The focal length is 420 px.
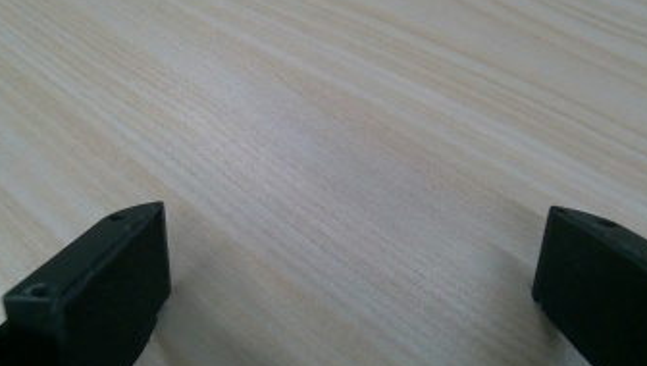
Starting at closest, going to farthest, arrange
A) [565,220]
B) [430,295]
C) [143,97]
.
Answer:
[565,220], [430,295], [143,97]

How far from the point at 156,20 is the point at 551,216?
13.3cm

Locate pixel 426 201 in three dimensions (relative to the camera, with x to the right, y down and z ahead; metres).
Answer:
(0.027, 0.005, 0.112)

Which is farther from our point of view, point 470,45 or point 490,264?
point 470,45

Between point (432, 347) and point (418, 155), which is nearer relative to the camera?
point (432, 347)

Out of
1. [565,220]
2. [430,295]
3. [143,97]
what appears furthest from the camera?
[143,97]

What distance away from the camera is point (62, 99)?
125 mm

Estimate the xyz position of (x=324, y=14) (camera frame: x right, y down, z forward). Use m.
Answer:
(0.000, -0.058, 0.146)

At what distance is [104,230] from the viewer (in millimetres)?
68

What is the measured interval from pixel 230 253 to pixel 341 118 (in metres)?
0.051

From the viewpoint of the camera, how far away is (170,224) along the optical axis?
0.350 ft

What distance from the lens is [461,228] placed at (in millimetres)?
109

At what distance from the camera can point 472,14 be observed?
0.147 metres

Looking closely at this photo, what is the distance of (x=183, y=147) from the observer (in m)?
0.118

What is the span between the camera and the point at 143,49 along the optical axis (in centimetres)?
13.6

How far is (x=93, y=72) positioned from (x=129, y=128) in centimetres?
2.7

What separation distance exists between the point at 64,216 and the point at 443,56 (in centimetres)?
12.2

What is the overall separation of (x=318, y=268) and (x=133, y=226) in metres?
0.047

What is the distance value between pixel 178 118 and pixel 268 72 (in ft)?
0.104

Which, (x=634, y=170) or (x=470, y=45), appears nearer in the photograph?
(x=634, y=170)

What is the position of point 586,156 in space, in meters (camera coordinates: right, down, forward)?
(0.074, -0.007, 0.120)

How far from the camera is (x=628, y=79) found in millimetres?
135

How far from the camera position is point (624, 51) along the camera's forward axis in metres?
0.141
